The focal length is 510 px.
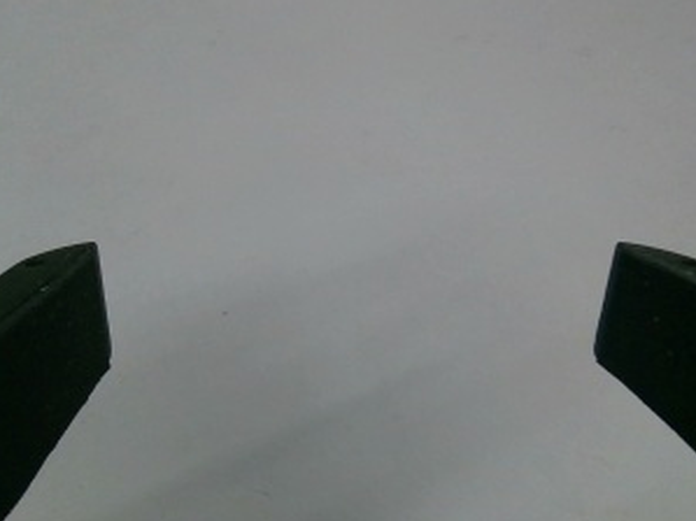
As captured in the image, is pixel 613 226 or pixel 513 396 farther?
pixel 613 226

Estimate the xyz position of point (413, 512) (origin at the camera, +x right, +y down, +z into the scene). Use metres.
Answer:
(0.022, 0.085, 0.172)

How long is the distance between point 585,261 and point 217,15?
0.794 ft

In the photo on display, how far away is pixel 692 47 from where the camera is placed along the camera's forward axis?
1.122 ft

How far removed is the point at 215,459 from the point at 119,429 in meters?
0.03

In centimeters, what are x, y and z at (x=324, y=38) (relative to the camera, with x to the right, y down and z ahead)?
(-1.4, -13.1, 29.4)

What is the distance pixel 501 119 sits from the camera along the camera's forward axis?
0.918ft

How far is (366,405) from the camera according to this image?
18.8cm

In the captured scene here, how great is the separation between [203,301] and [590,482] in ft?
0.52

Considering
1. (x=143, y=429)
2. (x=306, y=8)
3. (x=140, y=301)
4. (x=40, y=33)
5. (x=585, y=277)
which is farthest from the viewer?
(x=306, y=8)

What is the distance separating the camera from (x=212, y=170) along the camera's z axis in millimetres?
232

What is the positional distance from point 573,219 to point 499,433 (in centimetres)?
11.6

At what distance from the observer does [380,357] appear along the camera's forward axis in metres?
0.20

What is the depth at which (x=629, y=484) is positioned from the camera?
19.0 centimetres

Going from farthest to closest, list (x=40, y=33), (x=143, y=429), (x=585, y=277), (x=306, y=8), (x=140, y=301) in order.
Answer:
1. (x=306, y=8)
2. (x=40, y=33)
3. (x=585, y=277)
4. (x=140, y=301)
5. (x=143, y=429)

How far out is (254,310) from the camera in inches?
7.85

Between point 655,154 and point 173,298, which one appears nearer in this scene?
point 173,298

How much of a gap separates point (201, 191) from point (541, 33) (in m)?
0.24

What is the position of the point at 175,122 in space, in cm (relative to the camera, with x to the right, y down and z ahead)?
(-8.5, -6.9, 24.3)

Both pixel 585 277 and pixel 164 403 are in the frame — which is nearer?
pixel 164 403

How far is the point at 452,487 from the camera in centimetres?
17.9

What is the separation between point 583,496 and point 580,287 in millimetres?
88

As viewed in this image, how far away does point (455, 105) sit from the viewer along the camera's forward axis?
0.919 feet
